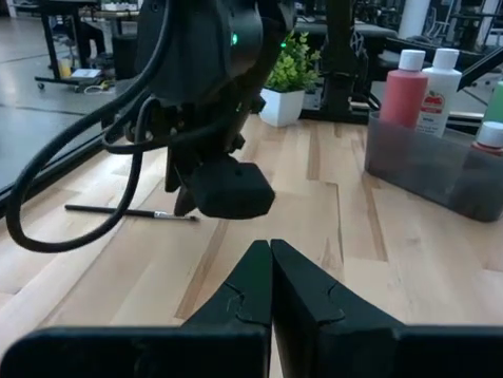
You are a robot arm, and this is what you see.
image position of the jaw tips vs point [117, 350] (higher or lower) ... higher
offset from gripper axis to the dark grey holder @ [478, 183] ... 26.0 cm to the right, 6.5 cm down
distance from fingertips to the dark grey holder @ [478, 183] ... 37.9 cm
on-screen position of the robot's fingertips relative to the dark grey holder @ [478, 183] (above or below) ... below
